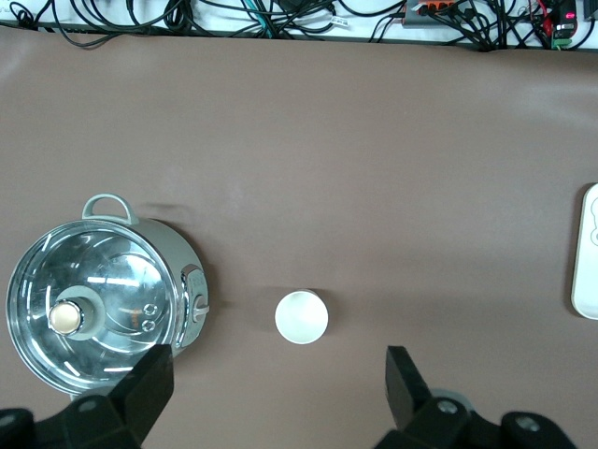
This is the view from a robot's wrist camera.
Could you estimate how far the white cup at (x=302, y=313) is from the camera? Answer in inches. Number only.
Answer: 20.9
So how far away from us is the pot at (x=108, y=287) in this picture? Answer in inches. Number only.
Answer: 22.3
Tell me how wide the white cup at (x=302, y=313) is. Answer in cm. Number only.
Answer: 7.5
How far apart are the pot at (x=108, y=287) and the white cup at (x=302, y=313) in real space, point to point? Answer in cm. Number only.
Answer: 30.7
